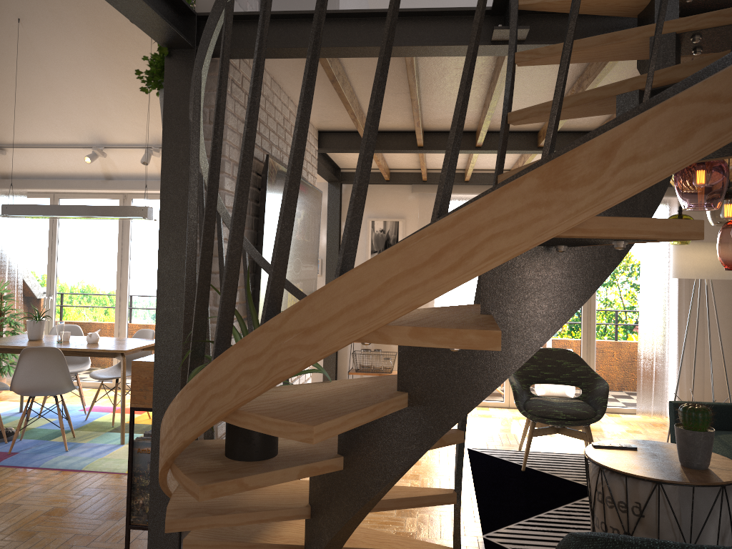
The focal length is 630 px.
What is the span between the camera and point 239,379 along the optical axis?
1470 millimetres

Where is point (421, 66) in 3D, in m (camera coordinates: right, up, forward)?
(0.29, 0.93, 3.26)

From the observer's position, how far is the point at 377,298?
1289mm

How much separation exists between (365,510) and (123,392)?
145 inches

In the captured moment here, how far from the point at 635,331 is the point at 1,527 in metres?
5.82

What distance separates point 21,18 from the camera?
5.67m

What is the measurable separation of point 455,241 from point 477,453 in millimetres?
4208

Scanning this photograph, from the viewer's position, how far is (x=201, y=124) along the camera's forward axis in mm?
2137

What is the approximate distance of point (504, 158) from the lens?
2257 millimetres

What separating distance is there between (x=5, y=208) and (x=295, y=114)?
124 inches

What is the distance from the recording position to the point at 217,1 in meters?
1.74

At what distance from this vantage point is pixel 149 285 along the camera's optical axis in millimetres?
7276

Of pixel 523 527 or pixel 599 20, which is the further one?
pixel 523 527

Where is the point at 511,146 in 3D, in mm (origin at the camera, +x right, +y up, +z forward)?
(1085, 751, 4725)

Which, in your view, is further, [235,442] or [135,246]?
[135,246]

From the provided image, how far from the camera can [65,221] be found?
24.3 ft

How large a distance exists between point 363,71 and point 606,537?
2.57 meters

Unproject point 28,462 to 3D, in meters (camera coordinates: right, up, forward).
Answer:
(-2.40, -1.53, 4.50)

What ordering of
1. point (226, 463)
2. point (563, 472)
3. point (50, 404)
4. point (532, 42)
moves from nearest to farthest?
1. point (226, 463)
2. point (532, 42)
3. point (563, 472)
4. point (50, 404)

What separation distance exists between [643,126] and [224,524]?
66.7 inches

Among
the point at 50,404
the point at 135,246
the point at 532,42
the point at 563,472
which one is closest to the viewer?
the point at 532,42

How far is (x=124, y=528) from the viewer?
11.4 feet

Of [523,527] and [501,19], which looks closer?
[501,19]
